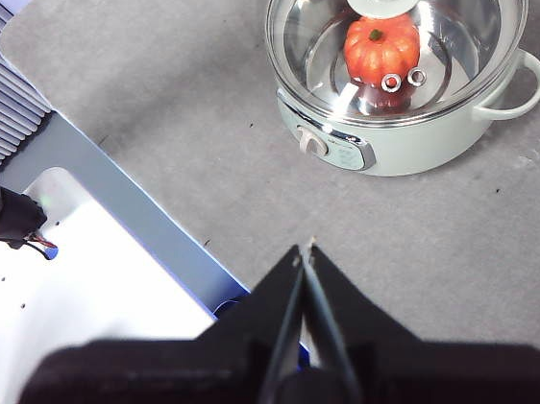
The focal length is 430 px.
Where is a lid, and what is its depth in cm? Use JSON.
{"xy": [316, 11], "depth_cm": 49.6}
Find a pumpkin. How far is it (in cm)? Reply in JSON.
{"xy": [378, 49], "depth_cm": 43.4}
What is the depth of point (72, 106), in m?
0.63
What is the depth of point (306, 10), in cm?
48.4
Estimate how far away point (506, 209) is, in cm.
45.6
